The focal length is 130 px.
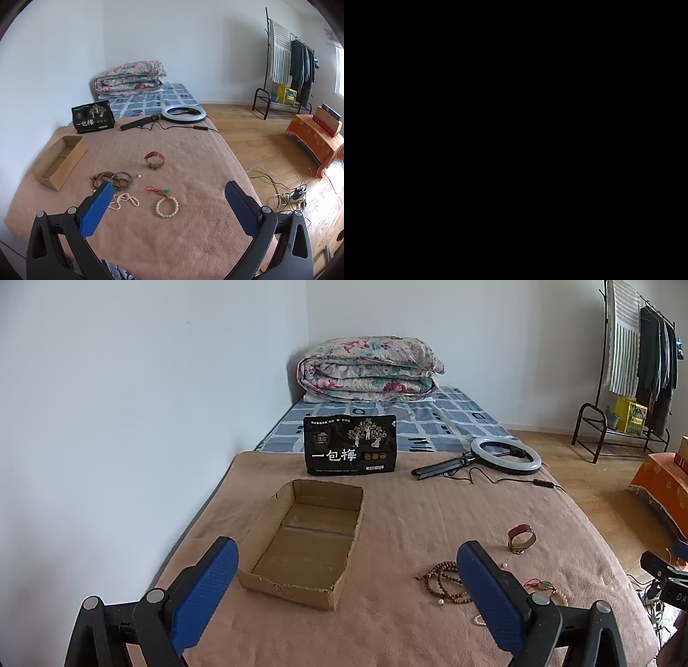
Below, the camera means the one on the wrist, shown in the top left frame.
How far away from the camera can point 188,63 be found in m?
1.485

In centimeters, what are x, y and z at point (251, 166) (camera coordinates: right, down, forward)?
(59.7, 16.8, 81.5)

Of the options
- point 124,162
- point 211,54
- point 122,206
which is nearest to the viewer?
point 122,206

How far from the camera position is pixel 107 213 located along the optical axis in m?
0.283

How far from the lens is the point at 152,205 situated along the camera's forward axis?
310 mm

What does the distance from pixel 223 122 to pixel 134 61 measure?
1.330 metres

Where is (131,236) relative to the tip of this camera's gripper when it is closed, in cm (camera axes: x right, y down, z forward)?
(-8.6, 17.6, 10.9)

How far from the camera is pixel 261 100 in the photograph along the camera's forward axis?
169.5 centimetres

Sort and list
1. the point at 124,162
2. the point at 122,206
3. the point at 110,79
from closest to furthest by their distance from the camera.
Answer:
the point at 122,206 < the point at 124,162 < the point at 110,79

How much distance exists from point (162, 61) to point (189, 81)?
43.0cm

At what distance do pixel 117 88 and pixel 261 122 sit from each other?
5.531 feet

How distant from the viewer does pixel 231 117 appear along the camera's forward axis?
1.453 m

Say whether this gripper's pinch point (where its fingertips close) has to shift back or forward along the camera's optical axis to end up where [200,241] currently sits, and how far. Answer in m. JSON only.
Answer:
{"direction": "forward", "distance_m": 0.097}

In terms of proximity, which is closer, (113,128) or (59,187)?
(59,187)

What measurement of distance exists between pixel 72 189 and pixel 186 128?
53.7 centimetres

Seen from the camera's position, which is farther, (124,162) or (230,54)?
(230,54)

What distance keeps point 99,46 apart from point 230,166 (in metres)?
1.772

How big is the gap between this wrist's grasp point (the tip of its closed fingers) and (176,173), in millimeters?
273

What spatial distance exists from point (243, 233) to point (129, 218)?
280 millimetres

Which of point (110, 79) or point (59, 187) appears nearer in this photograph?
point (59, 187)

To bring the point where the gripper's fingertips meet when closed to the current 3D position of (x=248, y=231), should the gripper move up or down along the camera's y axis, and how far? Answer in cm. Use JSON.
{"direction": "down", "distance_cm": 2.1}

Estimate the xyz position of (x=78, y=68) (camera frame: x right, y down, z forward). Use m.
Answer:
(-0.809, -0.670, 0.838)

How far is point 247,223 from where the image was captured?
2.52 inches

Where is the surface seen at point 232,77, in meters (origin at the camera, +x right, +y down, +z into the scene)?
(0.917, -0.949, 1.589)

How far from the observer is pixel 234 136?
1130mm

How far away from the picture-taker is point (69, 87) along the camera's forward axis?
76.7 centimetres

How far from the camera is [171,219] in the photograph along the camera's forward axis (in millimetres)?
277
